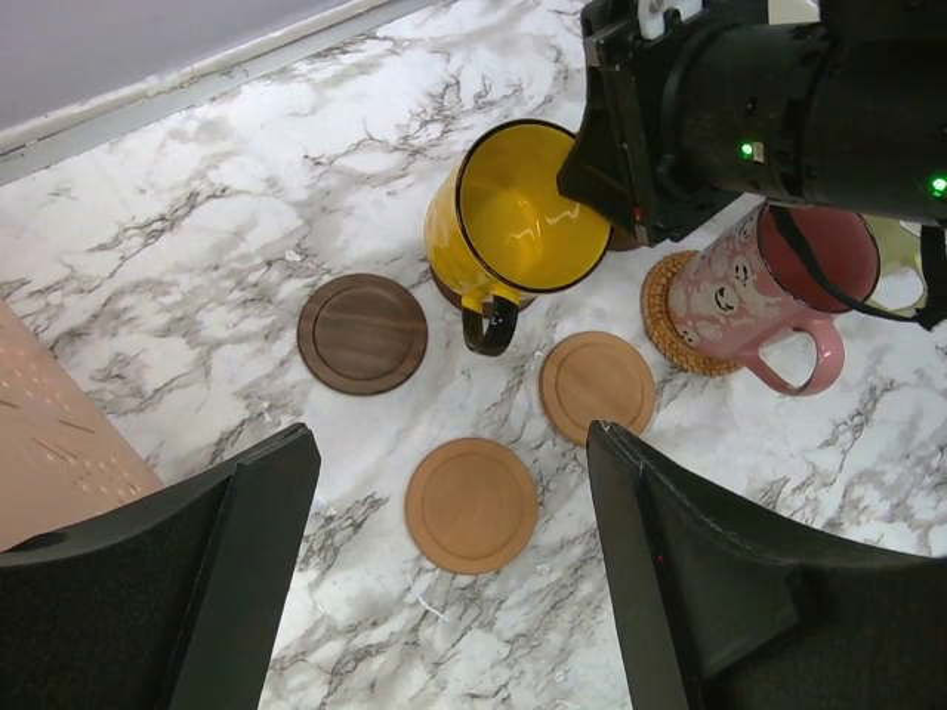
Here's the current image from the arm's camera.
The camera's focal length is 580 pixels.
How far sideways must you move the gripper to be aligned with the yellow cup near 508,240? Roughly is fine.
1 in to the right
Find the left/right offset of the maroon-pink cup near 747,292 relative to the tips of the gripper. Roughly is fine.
7 in to the right
